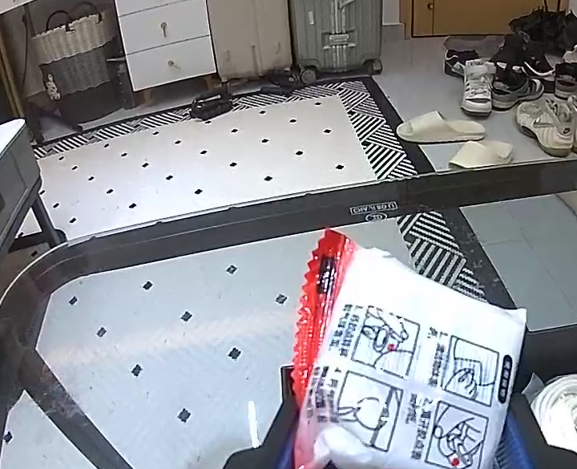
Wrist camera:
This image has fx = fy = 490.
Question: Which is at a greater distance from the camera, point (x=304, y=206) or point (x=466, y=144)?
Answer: Point (x=466, y=144).

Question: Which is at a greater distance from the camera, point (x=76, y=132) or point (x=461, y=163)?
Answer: Point (x=76, y=132).

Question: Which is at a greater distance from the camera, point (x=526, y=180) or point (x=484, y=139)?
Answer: Point (x=484, y=139).

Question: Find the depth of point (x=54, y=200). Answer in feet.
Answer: 4.7 ft.

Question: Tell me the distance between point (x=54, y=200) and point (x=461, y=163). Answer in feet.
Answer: 3.9 ft.

